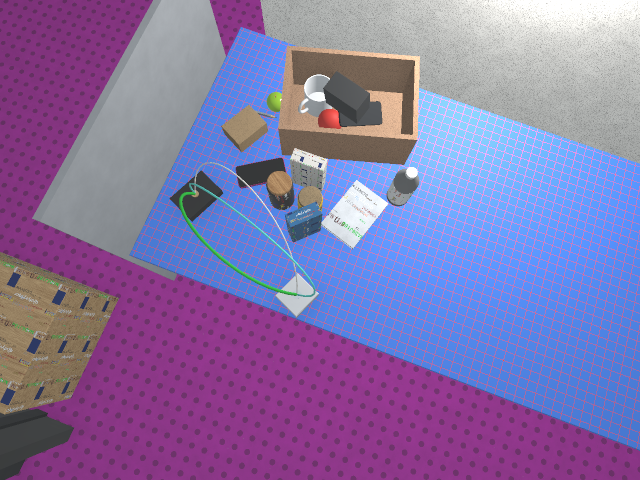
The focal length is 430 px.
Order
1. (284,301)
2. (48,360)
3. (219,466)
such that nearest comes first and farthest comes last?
(284,301) → (48,360) → (219,466)

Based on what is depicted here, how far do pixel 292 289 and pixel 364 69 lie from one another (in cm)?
68.5

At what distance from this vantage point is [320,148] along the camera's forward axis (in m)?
1.264

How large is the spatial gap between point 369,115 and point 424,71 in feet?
1.400

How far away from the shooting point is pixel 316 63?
127.1 cm

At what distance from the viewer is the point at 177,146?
1.530 metres

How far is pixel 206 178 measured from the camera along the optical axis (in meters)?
1.272

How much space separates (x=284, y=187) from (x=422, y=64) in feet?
2.565

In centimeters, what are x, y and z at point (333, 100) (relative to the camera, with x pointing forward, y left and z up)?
(121.4, -3.8, 39.4)

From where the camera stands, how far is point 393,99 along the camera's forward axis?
4.528ft

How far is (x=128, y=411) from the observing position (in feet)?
6.066

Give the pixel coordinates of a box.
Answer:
[245,128]

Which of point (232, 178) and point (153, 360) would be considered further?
point (153, 360)

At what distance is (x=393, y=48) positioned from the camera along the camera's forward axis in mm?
1527

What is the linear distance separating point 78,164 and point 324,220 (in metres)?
0.655

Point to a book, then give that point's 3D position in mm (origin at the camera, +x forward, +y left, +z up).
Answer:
(354, 214), at (1275, -102, 76)

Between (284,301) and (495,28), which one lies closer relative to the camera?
(284,301)

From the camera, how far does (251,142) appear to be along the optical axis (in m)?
1.323

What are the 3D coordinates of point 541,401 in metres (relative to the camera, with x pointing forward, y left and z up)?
(1.183, -0.610, -0.445)
